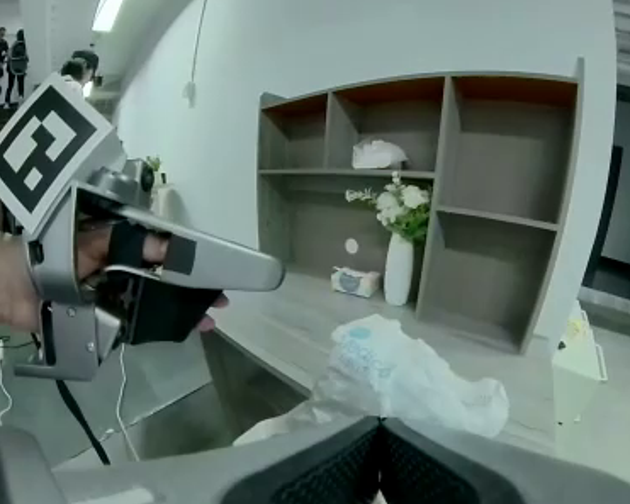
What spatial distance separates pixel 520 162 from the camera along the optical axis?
43.7cm

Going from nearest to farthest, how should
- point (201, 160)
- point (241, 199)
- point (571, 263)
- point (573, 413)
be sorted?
point (571, 263) < point (573, 413) < point (241, 199) < point (201, 160)

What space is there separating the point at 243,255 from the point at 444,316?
563 millimetres

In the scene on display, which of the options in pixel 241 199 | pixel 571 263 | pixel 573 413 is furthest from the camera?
pixel 241 199

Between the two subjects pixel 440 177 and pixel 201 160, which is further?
pixel 201 160

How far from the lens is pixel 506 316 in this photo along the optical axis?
0.49 metres

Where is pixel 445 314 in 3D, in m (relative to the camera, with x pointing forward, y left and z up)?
(0.571, -0.324, -0.154)

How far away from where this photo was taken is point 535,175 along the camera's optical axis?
417 mm

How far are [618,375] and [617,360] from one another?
261 mm

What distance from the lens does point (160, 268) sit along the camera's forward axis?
14.2 cm

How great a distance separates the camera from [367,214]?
0.76 m

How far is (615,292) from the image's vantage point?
5.993ft

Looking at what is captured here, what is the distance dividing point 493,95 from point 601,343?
2478 mm

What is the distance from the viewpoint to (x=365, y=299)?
68.5 centimetres

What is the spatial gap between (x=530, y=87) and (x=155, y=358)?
62.78 inches

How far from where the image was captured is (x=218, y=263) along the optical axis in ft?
0.51

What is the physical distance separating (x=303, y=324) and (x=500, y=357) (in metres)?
0.42

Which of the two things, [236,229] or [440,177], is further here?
[236,229]

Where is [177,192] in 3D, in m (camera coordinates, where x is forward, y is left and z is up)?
(1.829, 0.974, 0.429)

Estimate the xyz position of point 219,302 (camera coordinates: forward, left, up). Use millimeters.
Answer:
(190, 71, -36)

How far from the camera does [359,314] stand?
594 mm

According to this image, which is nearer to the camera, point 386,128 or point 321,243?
point 386,128

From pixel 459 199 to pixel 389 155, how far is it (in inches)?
7.65
